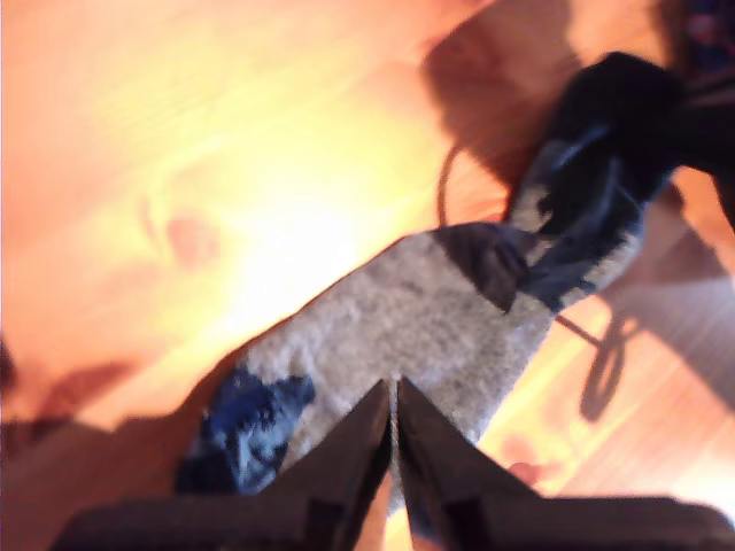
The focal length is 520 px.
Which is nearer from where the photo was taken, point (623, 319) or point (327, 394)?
point (327, 394)

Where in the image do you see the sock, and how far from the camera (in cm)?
(414, 321), 19.1 cm

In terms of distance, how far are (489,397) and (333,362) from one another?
6.3 centimetres

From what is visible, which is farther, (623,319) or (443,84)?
(623,319)

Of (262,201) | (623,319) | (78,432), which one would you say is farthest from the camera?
(623,319)

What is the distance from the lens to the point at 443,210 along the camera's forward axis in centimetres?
20.5

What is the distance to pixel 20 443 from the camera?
5.68 inches

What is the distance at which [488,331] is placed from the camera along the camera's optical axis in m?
0.198

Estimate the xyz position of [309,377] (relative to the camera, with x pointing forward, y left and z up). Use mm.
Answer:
(175, 24, -31)

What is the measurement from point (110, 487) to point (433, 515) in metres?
0.114

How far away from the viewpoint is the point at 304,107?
0.598 feet

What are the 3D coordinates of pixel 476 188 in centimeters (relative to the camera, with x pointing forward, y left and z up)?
(21.2, -3.9, 4.0)

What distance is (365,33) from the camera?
0.193 metres

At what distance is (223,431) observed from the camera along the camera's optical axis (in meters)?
0.162

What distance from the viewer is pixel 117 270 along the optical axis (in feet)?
0.511

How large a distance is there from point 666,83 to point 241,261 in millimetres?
178

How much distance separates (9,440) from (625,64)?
0.806ft

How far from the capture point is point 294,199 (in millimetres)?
179
